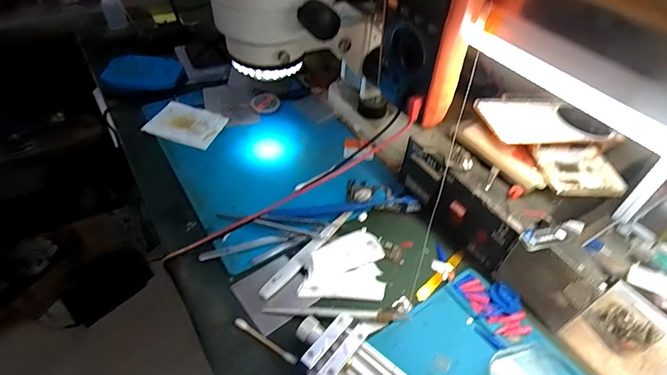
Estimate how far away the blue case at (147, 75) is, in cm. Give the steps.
Opposite edges: (100, 73), (185, 73)
Actual span across the line of sight: about 14.0 cm
Span in pixels = 185 - 100 = 85 px
Focal length: about 390 px
Depth = focal length * actual span / span in pixels = 390 * 14.0 / 85 = 64.2 cm
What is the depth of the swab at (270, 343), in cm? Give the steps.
Opposite edges: (234, 319), (296, 363)
Actual span across the line of sight: about 7.2 cm
Span in pixels = sqrt((296 - 234)^2 + (363 - 319)^2) = 76 px
Depth = focal length * actual span / span in pixels = 390 * 7.2 / 76 = 36.9 cm
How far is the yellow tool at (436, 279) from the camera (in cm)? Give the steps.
Opposite edges: (463, 253), (416, 300)
Actual span across the line of sight: about 7.3 cm
Span in pixels = sqrt((463 - 416)^2 + (300 - 253)^2) = 66 px
Depth = focal length * actual span / span in pixels = 390 * 7.3 / 66 = 43.1 cm
